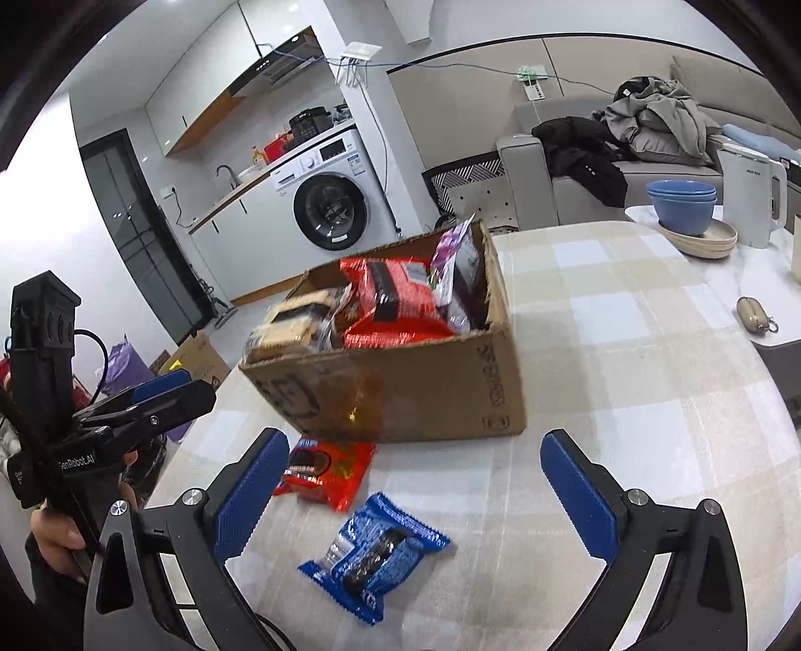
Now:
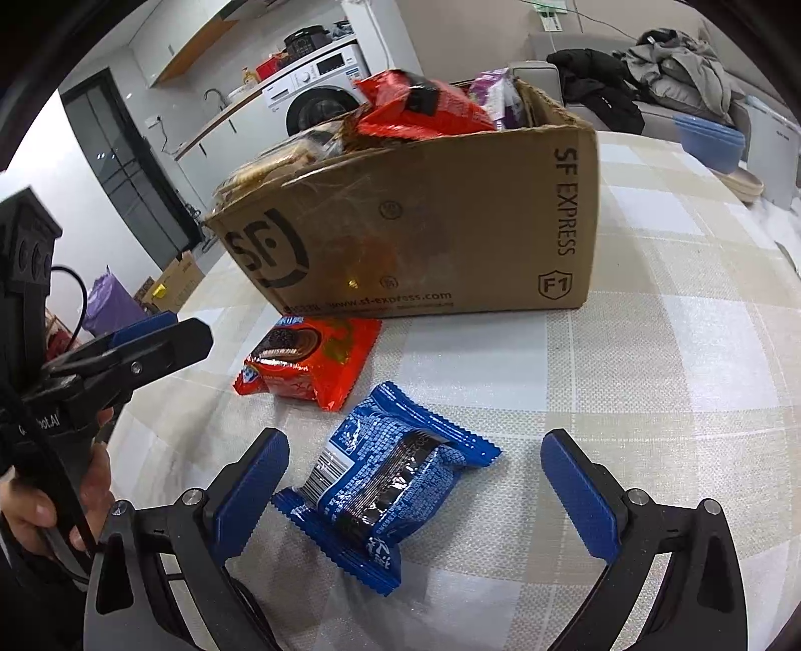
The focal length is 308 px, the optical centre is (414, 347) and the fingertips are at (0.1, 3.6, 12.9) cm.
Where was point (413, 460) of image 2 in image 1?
[390, 546]
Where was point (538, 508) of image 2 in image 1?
[476, 577]
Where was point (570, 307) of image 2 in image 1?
[513, 433]
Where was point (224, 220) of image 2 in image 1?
[254, 372]
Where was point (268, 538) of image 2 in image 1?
[297, 590]
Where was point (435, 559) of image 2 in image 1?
[407, 606]
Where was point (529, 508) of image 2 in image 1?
[469, 577]
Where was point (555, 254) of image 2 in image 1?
[491, 405]
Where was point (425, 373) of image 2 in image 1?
[404, 487]
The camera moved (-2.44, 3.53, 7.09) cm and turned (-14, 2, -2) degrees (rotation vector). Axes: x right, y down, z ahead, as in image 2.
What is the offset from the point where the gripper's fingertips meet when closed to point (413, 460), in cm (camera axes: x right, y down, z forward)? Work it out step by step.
In image 1: (390, 546)
Lens distortion: too large to triangulate
Depth by eye: about 11.7 cm
Right of the camera: about -0.1 cm
Down from the camera: about 4.5 cm
Offset = (right, down, depth) - fingertips = (-0.1, 4.5, 11.7) - (0.1, 3.6, 12.9) = (-0.2, 0.9, -1.2) cm
If I closed now, would that point be between the fingertips? yes
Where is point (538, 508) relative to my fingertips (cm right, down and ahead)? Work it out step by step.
In image 1: (476, 577)
Lens distortion: large, but it mostly cancels out here
Corrected for the turn = (476, 577) rotated by (14, -2, 2) degrees = (452, 477)
Shift in x = 452 - 538 = -86 px
Pixels from centre = 452 - 414 = 38 px
Depth = (focal length * move right - pixels from centre * move ahead) / shift = (308 * (-2.44) - 38 * 7.09) / (-86) = (-751.52 - 269.42) / (-86) = -1020.94 / (-86) = 11.9 cm
Right of the camera: about 5.7 cm
Down from the camera: about 7.4 cm
Offset = (right, down, depth) - fingertips = (5.7, 7.4, 11.9) - (0.1, 3.6, 12.9) = (5.6, 3.8, -1.0) cm
If I closed now, would that point be between the fingertips? no
